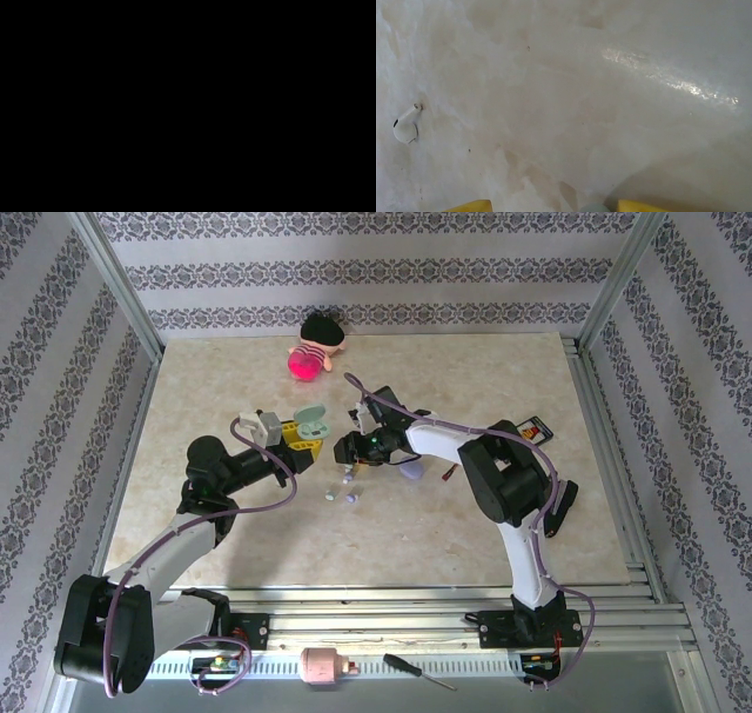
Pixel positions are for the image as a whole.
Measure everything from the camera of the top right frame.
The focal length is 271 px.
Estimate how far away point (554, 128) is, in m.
0.117
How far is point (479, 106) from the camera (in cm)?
15.0
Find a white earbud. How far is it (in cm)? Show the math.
Pixel: (405, 129)
Endpoints: (403, 143), (409, 106)
Span in the image = sqrt((409 - 403)^2 + (143 - 106)^2) = 37 px
Actual span: about 2.8 cm
Distance = focal length * actual span / span in the image = 271 * 2.8 / 37 = 20.5 cm
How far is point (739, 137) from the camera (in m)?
0.075
